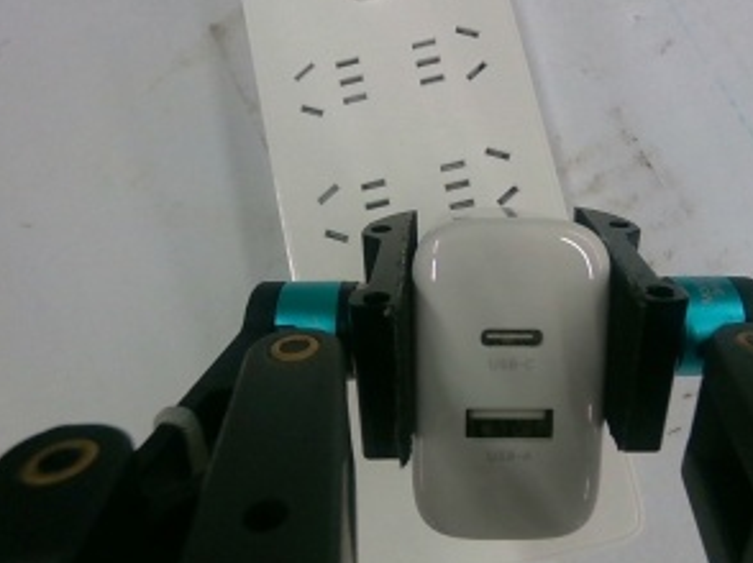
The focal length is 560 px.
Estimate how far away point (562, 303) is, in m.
0.10
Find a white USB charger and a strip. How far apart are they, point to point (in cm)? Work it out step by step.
White USB charger: pixel (510, 380), depth ≈ 9.8 cm
Strip: pixel (400, 111), depth ≈ 17.4 cm
Difference across the image ≈ 7.6 cm
Depth difference = 17.4 - 9.8 = 7.6 cm
Straight-line distance = √(difference across the image² + depth difference²) = √(7.6² + 7.6²) = 10.7 cm
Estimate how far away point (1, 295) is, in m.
0.21
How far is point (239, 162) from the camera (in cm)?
20.7
